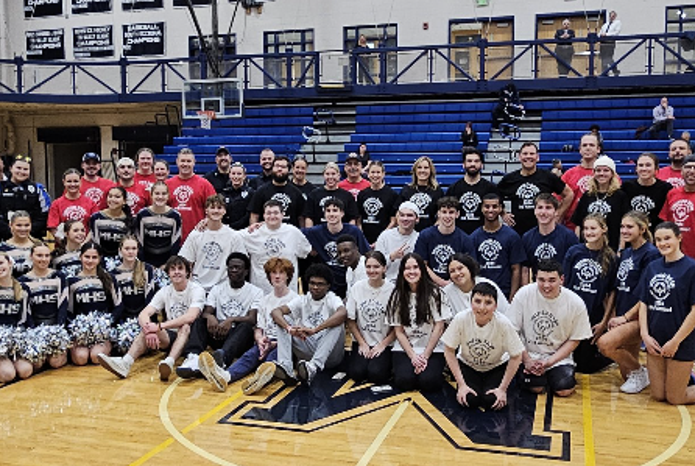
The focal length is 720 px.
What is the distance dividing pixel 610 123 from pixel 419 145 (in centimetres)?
438

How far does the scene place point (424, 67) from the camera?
19.1 metres

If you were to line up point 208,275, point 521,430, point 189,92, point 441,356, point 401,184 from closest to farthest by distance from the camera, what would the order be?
point 521,430
point 441,356
point 208,275
point 401,184
point 189,92

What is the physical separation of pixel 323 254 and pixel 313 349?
1176 millimetres

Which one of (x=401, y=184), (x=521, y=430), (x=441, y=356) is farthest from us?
(x=401, y=184)

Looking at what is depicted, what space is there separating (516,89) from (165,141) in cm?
1047

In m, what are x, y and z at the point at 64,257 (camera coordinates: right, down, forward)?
(-2.67, 0.24, 6.81)

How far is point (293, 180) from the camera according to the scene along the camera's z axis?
813 centimetres

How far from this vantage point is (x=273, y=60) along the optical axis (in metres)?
20.2

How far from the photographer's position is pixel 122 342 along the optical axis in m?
6.53

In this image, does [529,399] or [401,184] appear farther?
[401,184]

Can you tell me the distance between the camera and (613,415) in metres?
5.09

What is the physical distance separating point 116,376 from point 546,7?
53.7ft

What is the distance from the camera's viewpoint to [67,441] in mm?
4642

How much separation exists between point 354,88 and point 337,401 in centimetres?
1426

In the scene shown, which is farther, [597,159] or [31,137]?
[31,137]

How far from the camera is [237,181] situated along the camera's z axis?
28.2ft

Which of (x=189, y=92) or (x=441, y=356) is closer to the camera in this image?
(x=441, y=356)

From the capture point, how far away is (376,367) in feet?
19.1

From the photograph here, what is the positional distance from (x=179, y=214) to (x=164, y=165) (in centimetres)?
87

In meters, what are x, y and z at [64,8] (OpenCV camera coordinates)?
(-8.94, -7.08, 22.93)

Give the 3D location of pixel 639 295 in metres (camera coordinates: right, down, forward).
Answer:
(2.19, 0.47, 5.40)

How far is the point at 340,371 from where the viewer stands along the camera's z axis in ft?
20.1
